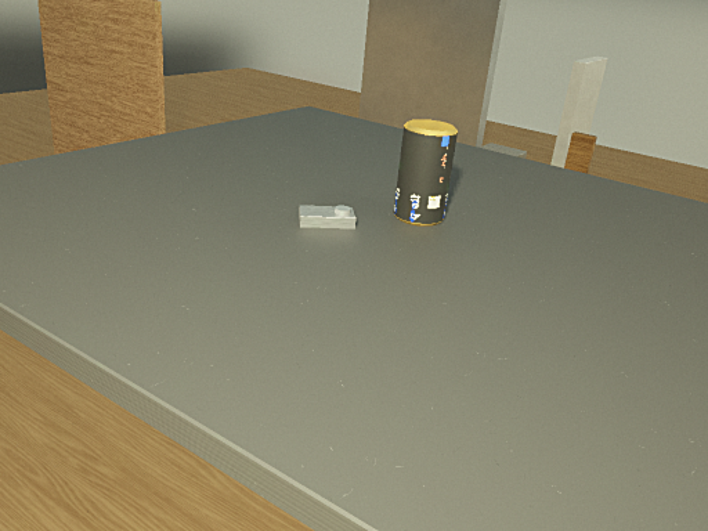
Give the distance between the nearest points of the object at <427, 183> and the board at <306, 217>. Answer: 0.057m.
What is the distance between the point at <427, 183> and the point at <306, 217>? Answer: 0.154m.
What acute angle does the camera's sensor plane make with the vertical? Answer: 25°.
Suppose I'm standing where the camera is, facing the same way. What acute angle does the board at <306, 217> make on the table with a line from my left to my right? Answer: 7°.
